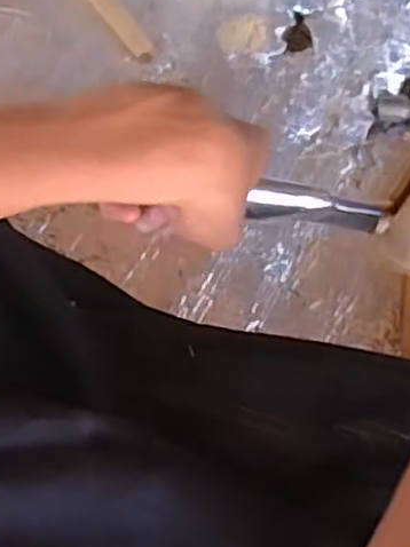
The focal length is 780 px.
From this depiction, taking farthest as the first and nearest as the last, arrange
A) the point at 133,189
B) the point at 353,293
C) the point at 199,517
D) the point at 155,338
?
the point at 353,293 > the point at 155,338 > the point at 199,517 > the point at 133,189

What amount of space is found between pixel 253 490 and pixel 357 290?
253 millimetres

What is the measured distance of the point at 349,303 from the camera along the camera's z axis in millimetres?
637

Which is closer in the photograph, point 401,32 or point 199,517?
point 199,517

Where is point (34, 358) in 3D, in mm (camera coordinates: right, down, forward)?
(-102, 51, 470)

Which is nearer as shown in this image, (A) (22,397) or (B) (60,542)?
(B) (60,542)

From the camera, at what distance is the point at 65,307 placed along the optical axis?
0.51 meters

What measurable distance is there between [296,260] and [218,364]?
0.521 ft

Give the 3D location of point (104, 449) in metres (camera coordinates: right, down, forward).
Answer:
(-0.053, 0.092, 0.419)

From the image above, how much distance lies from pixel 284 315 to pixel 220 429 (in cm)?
18.0

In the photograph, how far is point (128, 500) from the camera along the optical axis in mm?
405

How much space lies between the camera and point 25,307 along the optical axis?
495mm

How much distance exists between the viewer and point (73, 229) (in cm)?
64.3

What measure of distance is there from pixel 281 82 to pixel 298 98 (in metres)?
0.02

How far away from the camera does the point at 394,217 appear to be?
1.660ft

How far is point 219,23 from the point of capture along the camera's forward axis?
70.1 centimetres

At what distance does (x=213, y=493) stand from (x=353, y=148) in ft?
1.19

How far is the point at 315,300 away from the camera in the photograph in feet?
2.08

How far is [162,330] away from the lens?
535mm

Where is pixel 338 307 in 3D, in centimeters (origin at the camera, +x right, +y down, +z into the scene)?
(10.5, 2.6, 63.5)

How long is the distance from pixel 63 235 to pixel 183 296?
11.4 cm

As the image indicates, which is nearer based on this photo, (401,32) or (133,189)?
(133,189)

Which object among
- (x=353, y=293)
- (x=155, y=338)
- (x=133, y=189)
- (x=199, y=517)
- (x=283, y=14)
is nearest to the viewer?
(x=133, y=189)
